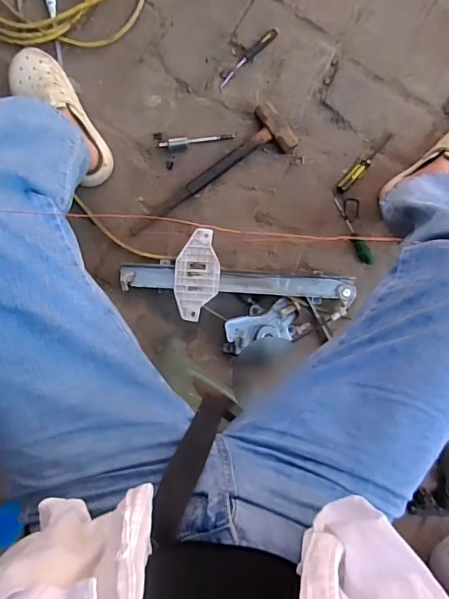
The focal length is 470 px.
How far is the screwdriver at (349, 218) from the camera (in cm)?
93.4
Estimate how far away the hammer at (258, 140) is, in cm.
90.6
